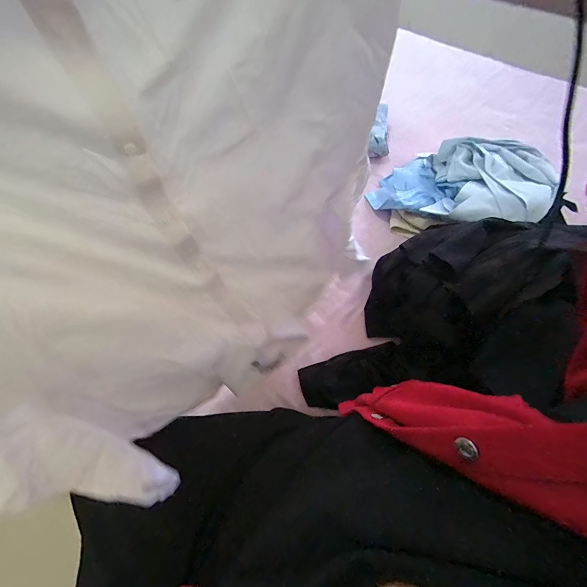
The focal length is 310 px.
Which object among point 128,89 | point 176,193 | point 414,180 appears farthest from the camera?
point 414,180

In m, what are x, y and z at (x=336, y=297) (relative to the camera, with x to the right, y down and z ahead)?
(0.096, 0.009, 0.693)

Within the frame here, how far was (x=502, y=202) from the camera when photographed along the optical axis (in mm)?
643

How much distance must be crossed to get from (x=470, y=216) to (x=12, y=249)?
733mm

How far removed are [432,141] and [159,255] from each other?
4.082ft

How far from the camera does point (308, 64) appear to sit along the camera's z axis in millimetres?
301

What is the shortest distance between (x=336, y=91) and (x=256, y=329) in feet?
1.111

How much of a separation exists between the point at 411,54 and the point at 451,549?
1534mm

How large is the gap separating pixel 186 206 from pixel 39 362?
209 mm

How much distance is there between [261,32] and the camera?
25.4 cm

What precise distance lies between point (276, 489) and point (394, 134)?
1.359 metres

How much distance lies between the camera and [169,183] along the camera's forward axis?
330mm

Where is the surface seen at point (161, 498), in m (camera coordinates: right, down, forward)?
(-0.162, 0.251, 0.381)

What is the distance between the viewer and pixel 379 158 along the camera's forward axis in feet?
2.908

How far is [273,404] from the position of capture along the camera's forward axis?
0.610 meters

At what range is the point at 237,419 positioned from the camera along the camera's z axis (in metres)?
0.544

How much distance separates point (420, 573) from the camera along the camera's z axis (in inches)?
16.29

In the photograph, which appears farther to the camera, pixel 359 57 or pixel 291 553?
pixel 291 553

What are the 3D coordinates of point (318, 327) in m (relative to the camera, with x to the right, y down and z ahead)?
(0.054, 0.071, 0.659)

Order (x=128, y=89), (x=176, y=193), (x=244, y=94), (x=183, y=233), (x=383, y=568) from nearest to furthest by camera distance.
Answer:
(x=128, y=89) → (x=244, y=94) → (x=176, y=193) → (x=183, y=233) → (x=383, y=568)

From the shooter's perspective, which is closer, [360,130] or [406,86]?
[360,130]

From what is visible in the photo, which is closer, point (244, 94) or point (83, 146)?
point (83, 146)

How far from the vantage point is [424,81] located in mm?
1183
